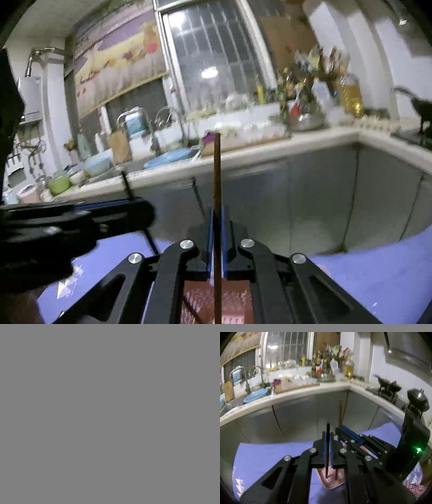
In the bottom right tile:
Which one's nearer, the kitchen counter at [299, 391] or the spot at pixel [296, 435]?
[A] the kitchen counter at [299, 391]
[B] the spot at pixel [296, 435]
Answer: [A]
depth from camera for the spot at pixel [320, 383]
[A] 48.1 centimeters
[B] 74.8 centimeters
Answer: [B]
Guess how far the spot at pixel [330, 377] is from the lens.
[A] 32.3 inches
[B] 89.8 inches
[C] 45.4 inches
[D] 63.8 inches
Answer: [A]
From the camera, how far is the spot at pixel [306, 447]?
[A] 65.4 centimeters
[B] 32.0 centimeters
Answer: [B]
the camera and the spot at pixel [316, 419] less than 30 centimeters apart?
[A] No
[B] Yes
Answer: [A]
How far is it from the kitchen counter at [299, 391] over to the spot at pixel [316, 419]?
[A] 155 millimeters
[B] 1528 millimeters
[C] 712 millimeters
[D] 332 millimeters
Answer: [D]
